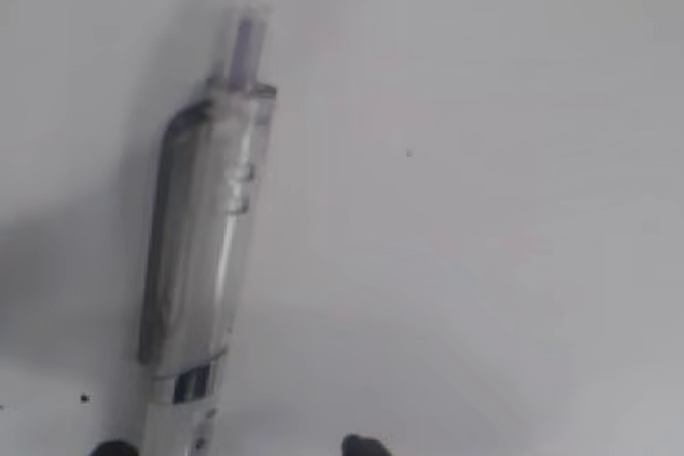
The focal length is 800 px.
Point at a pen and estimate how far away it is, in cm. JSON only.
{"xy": [214, 143], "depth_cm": 11.8}
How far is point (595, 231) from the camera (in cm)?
13.2
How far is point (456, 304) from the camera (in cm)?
13.6
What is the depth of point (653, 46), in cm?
12.3
